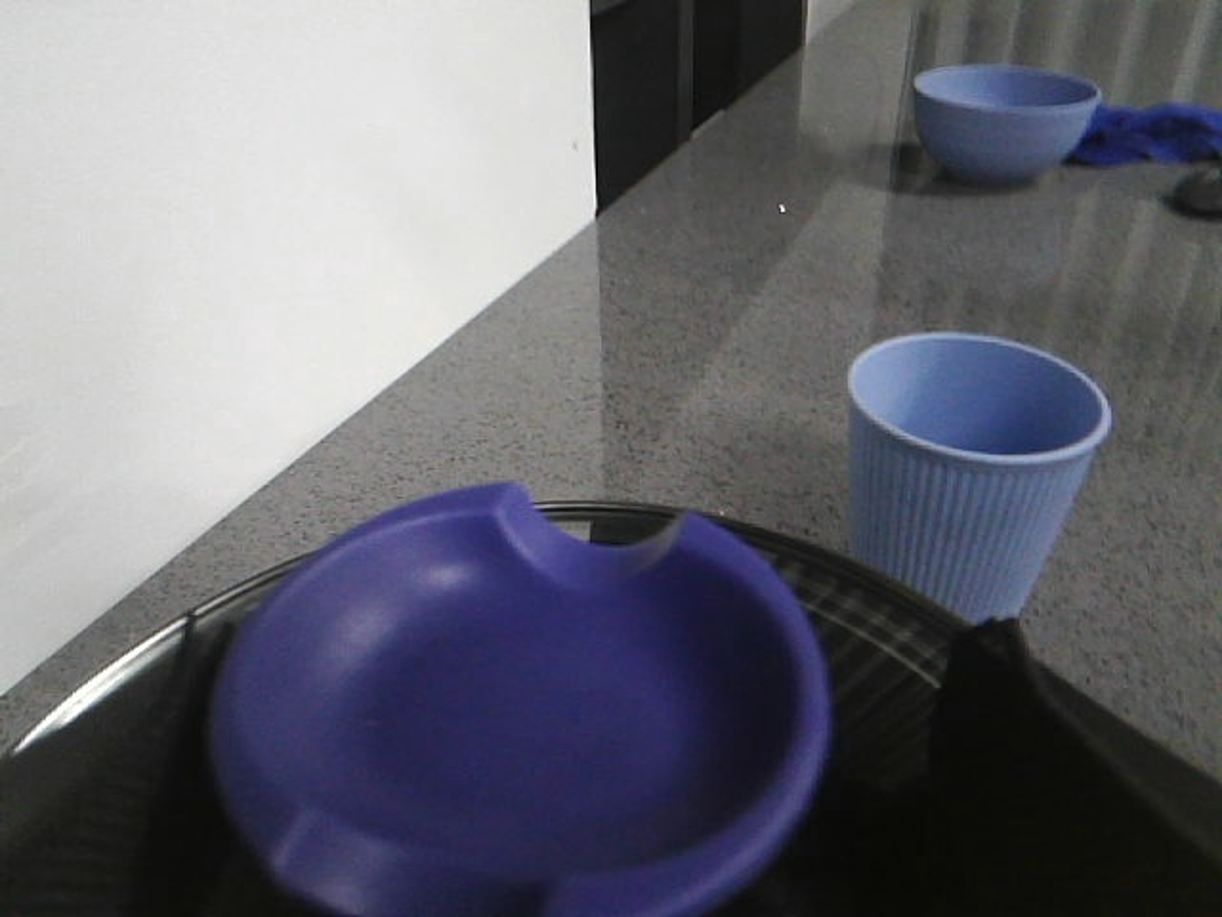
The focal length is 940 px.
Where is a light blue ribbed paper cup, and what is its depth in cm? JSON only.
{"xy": [978, 430], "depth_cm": 35.4}
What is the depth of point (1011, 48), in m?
1.231
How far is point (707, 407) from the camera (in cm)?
51.0
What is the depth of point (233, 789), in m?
0.093
